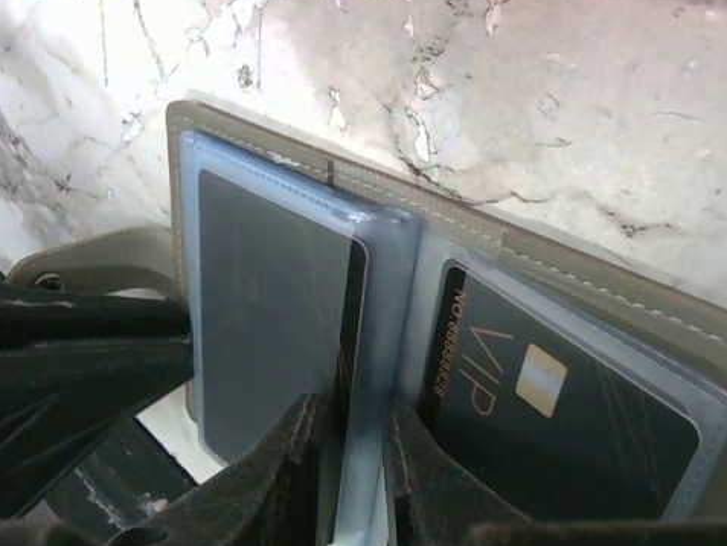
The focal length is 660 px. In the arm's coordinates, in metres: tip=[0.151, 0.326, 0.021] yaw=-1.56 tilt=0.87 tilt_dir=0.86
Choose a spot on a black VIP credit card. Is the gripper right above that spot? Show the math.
Black VIP credit card: at (563, 435)
Where the gripper would land: (357, 408)
Error right in the image ≈ 0.049 m
Error up in the image ≈ 0.011 m, ignoring height (the point only appears below the landing spot because of the viewpoint)
Image right, in the arm's axes = (cos(yaw), sin(yaw)) = (cos(-1.56), sin(-1.56)) = (0.011, -1.000)
Image up, in the arm's axes = (-sin(yaw), cos(yaw)) = (1.000, 0.011)
Move = error right × image right + error up × image up = 0.049 × (0.011, -1.000) + 0.011 × (1.000, 0.011) = (0.012, -0.049) m
Goal = tip + move = (0.151, 0.326) + (0.012, -0.049) = (0.163, 0.277) m
Distance to move = √(0.012² + (-0.049)²) = 0.050 m
Lined up (within 0.02 m)? 0.050 ≥ 0.02, so no
